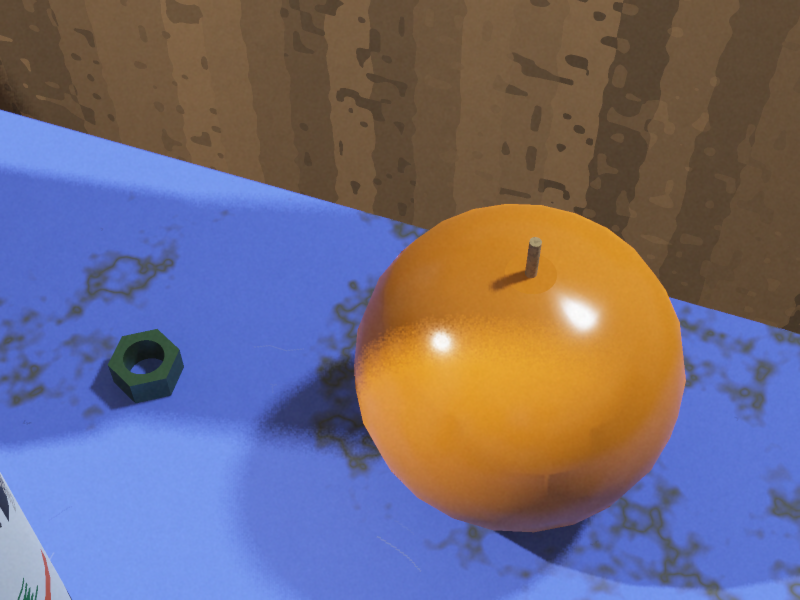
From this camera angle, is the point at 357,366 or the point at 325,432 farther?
the point at 325,432

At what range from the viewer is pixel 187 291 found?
32.5cm

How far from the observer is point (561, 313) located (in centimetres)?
23.7

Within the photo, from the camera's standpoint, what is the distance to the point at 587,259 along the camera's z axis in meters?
0.246

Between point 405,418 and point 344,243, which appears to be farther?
point 344,243

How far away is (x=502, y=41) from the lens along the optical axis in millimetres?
692

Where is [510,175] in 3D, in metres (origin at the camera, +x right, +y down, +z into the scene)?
(0.073, -0.082, 0.778)

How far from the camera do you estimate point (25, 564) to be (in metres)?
0.190

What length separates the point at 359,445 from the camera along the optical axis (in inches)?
11.66

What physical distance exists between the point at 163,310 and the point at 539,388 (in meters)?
0.129

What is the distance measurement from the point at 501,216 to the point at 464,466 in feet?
0.182

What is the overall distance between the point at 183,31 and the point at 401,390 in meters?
0.592

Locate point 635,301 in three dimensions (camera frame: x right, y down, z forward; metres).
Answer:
(0.049, 0.000, 0.244)

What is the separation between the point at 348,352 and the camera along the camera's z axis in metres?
0.313

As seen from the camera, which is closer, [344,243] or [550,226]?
[550,226]

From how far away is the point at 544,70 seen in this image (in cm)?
69.8

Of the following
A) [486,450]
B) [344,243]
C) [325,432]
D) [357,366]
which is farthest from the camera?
[344,243]

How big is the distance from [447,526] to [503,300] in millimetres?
71

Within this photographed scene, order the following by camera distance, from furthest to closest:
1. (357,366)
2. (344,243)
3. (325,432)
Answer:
(344,243) > (325,432) > (357,366)

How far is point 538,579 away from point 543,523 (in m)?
0.029

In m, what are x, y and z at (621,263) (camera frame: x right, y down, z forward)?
(0.047, -0.008, 0.250)

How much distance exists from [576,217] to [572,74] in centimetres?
45.2

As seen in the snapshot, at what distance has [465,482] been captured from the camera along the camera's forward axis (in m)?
0.243
